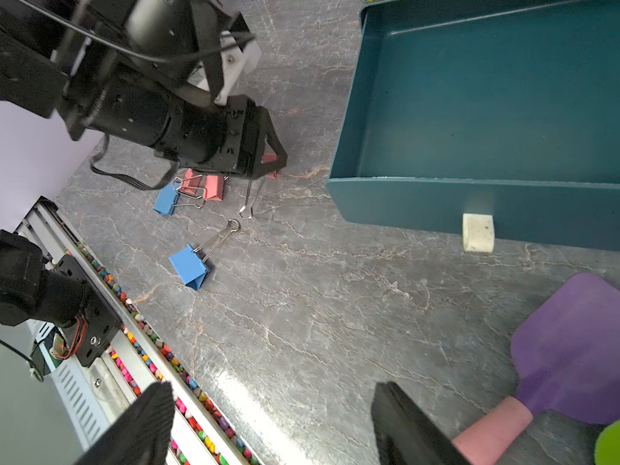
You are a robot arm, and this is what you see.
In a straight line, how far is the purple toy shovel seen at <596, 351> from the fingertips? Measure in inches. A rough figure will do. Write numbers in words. ten inches
